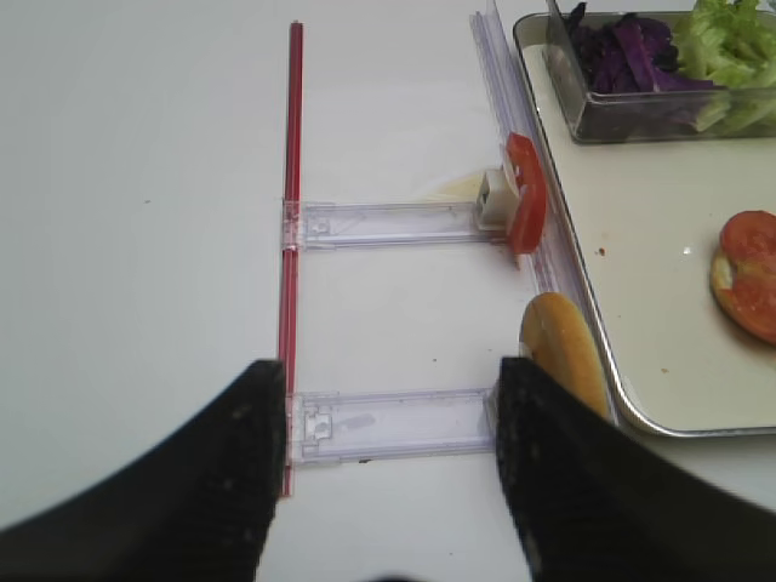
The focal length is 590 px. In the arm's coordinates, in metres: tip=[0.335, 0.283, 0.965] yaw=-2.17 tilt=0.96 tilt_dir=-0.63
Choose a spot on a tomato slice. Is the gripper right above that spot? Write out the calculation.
Tomato slice: at (524, 210)
Going straight down, the gripper lands at: (373, 552)
Error right in the image ≈ 0.091 m
Error up in the image ≈ 0.181 m
Image right, in the arm's axes = (cos(yaw), sin(yaw)) = (cos(-2.17), sin(-2.17)) = (-0.564, -0.826)
Image up, in the arm's axes = (-sin(yaw), cos(yaw)) = (0.826, -0.564)
Move = error right × image right + error up × image up = 0.091 × (-0.564, -0.826) + 0.181 × (0.826, -0.564) = (0.098, -0.177) m
New position = tip + move = (0.335, 0.283) + (0.098, -0.177) = (0.433, 0.106) m
Distance to move = √(0.098² + (-0.177)²) = 0.202 m
Lined up (within 0.02 m)? 0.202 ≥ 0.02, so no
